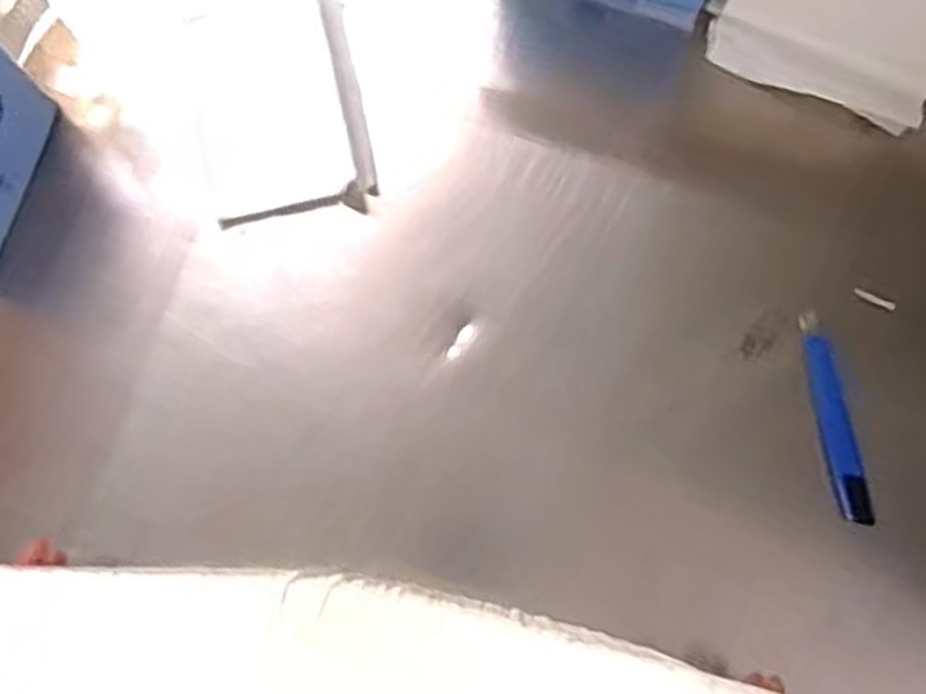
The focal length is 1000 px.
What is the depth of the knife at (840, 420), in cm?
67.9
